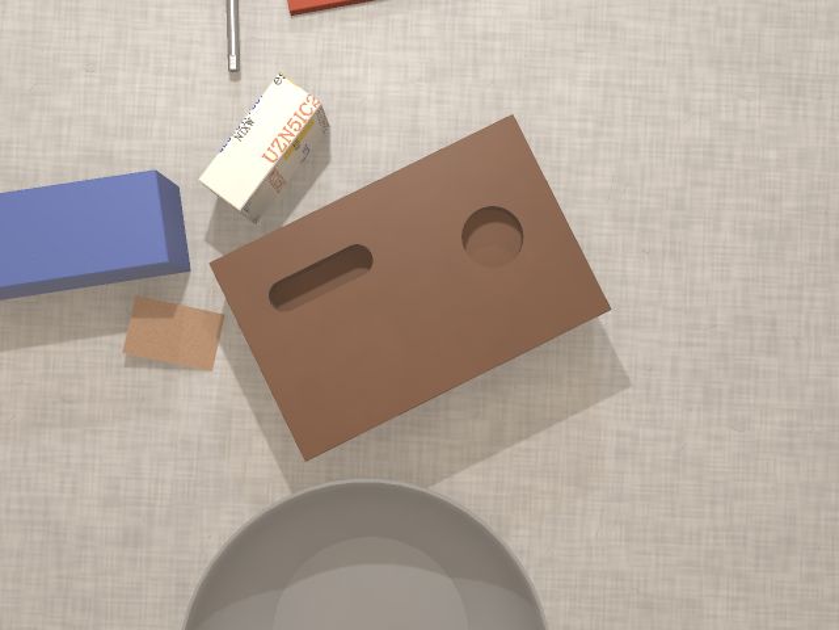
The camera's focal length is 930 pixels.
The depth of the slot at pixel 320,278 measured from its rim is 0.021 metres.
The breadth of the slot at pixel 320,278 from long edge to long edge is 0.021 metres.
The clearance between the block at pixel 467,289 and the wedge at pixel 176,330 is 0.016 metres.
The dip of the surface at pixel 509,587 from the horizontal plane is 54°.
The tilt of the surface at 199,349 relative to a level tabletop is 13°.
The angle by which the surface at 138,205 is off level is 0°.
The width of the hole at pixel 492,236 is 0.040 metres.
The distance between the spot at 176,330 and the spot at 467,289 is 0.214 metres.
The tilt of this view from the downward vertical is 3°.
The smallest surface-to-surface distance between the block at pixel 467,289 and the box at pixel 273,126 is 0.023 metres.
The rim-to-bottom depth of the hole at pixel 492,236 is 0.015 metres.
